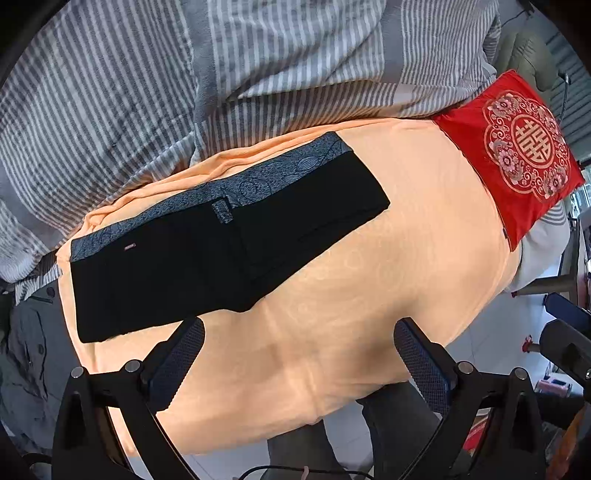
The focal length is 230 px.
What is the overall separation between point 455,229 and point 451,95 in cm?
33.1

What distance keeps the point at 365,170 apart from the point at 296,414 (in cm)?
40.7

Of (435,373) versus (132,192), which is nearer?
(435,373)

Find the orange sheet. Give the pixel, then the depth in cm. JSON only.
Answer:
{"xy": [369, 295], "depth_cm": 30.9}

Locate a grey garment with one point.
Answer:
(26, 351)

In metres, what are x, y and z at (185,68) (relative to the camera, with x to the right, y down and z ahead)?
(-0.161, -0.265, 0.223)

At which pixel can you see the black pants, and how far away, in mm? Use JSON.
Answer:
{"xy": [207, 259], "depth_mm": 317}

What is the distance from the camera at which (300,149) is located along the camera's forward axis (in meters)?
0.36

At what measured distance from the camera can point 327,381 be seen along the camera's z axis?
281 millimetres

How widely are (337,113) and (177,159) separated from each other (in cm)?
30.3

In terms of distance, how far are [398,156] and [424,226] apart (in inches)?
5.91

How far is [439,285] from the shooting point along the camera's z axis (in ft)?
1.08

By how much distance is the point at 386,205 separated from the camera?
0.35m

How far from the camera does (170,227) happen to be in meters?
0.32

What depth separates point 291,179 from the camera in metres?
0.34

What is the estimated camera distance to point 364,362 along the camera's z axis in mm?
285

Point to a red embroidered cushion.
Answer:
(517, 148)

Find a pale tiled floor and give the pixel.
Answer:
[491, 332]

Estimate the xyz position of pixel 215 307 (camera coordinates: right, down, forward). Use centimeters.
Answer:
(-11.2, 7.8, 29.8)

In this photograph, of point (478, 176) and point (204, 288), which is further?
point (478, 176)

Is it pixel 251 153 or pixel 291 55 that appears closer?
pixel 291 55

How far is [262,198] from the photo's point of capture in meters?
0.33

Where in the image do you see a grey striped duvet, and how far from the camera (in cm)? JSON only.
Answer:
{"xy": [222, 74], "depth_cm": 23.5}
